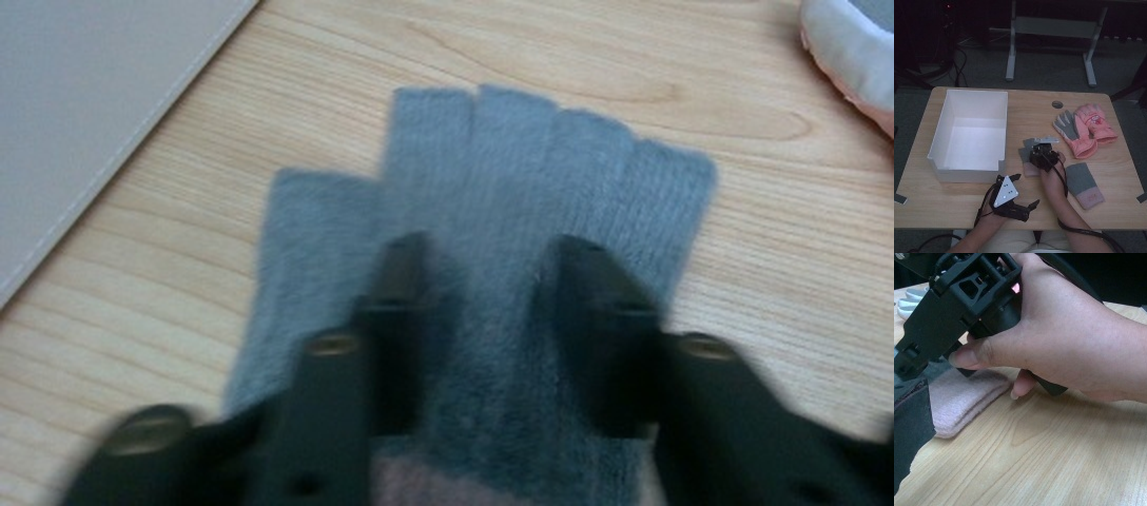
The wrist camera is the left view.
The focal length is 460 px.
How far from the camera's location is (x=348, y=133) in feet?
0.46

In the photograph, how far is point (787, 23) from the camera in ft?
0.56

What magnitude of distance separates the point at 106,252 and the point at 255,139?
5.1 cm

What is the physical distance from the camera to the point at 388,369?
75 mm

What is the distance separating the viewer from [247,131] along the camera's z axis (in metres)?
0.14

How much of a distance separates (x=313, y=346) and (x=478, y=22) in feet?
0.47

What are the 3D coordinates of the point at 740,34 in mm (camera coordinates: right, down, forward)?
(109, -80, 168)

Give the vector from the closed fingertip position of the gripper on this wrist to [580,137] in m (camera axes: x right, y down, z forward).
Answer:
(0.026, -0.036, 0.007)

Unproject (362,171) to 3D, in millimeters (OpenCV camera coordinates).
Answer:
(-24, -23, 130)

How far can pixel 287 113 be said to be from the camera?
0.475ft

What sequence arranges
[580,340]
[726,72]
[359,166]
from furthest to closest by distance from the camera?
[726,72] > [359,166] > [580,340]

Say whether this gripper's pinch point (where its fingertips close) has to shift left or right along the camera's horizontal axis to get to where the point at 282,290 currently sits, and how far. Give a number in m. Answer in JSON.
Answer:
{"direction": "left", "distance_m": 0.043}

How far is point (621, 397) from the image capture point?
75 mm

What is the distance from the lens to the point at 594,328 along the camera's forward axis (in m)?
0.07

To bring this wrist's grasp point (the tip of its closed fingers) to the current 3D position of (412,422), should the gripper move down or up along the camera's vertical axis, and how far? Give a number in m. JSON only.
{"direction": "down", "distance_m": 0.023}

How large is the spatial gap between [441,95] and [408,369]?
87 millimetres

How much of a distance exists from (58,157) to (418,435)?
11.0cm

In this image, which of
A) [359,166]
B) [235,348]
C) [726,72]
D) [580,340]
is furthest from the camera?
[726,72]

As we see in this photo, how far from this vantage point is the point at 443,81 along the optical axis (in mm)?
153

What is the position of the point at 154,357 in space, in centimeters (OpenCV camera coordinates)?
(-7.0, 2.5, 10.9)

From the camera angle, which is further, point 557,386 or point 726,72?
point 726,72

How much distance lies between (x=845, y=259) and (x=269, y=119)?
0.17 m

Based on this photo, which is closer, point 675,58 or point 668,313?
point 668,313

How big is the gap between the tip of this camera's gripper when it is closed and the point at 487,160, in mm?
29

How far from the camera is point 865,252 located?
0.414 feet

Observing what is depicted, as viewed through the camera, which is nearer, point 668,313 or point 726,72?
point 668,313

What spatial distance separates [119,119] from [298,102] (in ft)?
0.16
